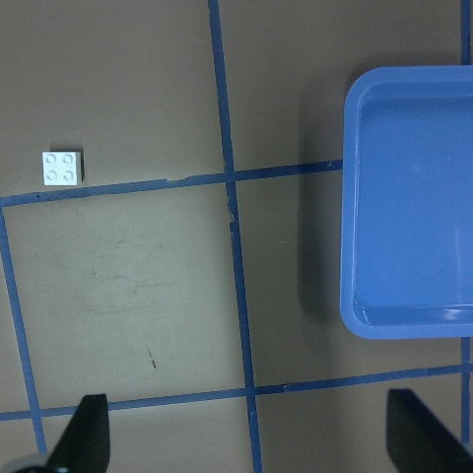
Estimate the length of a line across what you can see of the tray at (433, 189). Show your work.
Actual span ≈ 26.1 cm
Opposite edges: (430, 67), (430, 336)
Span in pixels = 336 - 67 = 269 px
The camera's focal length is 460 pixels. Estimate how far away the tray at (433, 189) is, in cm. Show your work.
Distance from the camera = focal length * actual span / span in pixels = 460 * 26.1 / 269 = 44.6 cm
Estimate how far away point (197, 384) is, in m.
0.506
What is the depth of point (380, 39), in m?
0.441
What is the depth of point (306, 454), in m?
0.524
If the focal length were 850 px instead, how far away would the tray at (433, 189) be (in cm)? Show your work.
Distance from the camera = focal length * actual span / span in pixels = 850 * 26.1 / 269 = 82.5 cm
